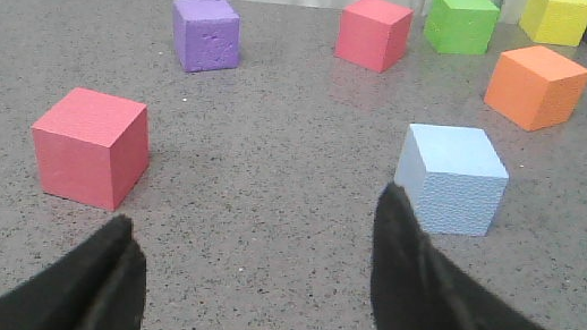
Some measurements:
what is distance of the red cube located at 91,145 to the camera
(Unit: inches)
15.1 inches
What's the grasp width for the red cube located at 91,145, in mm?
94 millimetres
